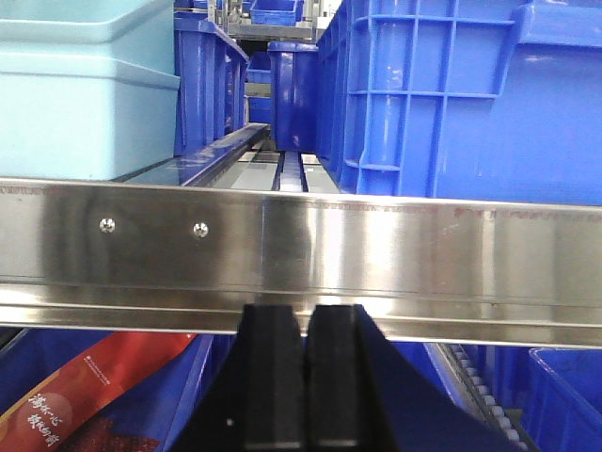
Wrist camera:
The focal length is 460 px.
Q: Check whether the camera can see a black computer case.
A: No.
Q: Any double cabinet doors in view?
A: No.
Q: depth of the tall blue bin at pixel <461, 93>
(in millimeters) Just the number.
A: 314
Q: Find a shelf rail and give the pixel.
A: <301, 255>
